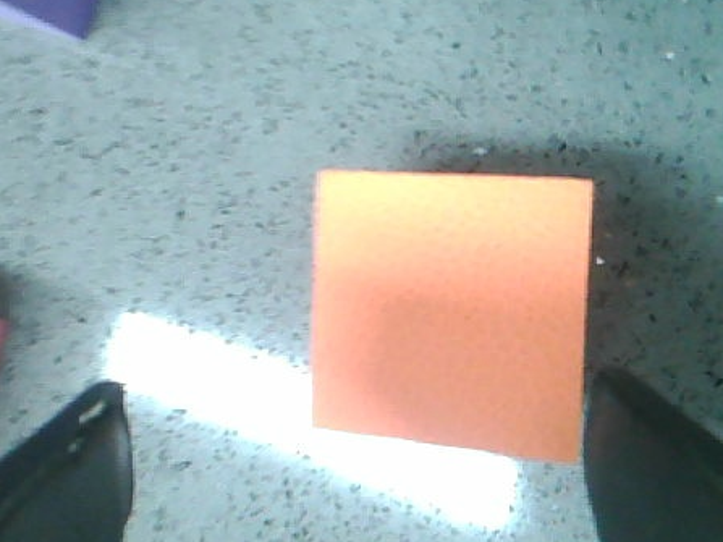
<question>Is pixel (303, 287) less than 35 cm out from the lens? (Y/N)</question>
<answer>Y</answer>
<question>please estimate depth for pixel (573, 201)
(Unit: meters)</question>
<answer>I'd say 0.167 m.</answer>
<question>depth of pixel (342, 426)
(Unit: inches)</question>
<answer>It's 7.0 in away.</answer>
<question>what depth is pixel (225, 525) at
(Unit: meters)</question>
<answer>Pixel (225, 525) sits about 0.249 m away.</answer>
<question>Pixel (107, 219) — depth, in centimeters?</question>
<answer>Close to 25.3 cm.</answer>
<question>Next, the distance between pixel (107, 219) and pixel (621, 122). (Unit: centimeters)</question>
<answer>Around 15.9 cm.</answer>
